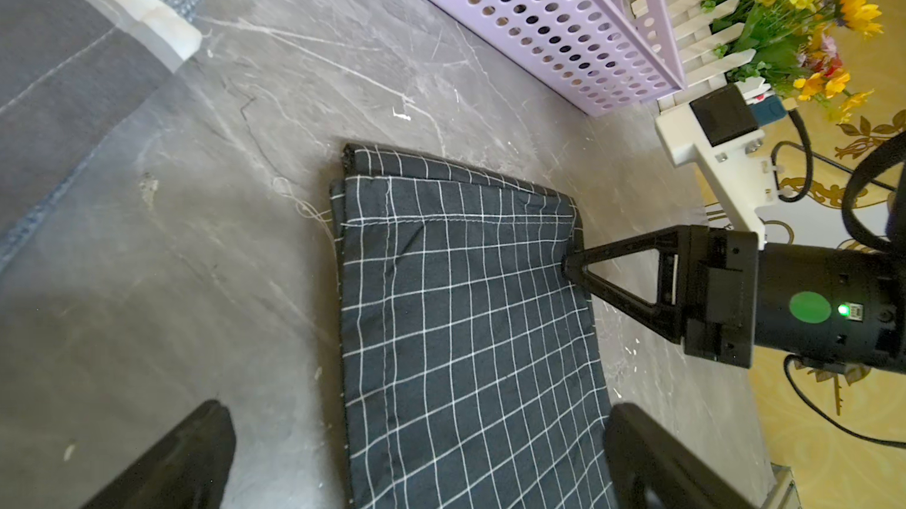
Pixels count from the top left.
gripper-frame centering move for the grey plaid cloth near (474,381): 32 mm right, 80 mm down
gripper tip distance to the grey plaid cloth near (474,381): 117 mm
